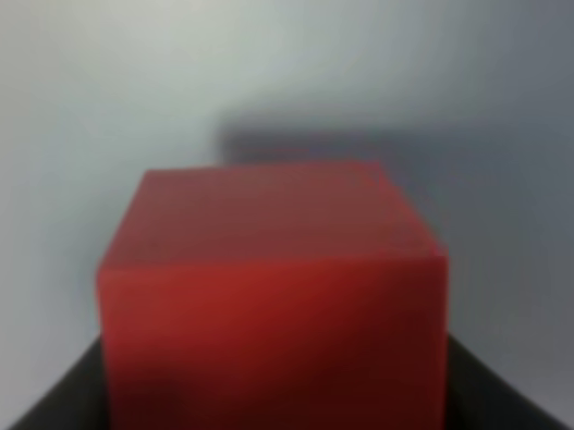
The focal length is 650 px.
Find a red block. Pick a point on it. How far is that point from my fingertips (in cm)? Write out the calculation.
Where the fingertips would meet: pixel (262, 341), depth ≈ 12.0 cm
Red block: pixel (272, 289), depth ≈ 8.8 cm
Ahead = object depth - fingertip depth = 8.8 - 12.0 = -3.2 cm
Right of the fingertips ≈ 0.0 cm
Down from the fingertips ≈ -1.5 cm
Straight-line distance = √(ahead² + right² + down²) = √((-3.2)² + 0.0² + (-1.5)²) = 3.5 cm
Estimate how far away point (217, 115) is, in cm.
14.5
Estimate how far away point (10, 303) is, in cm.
16.3
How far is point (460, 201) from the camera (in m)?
0.145
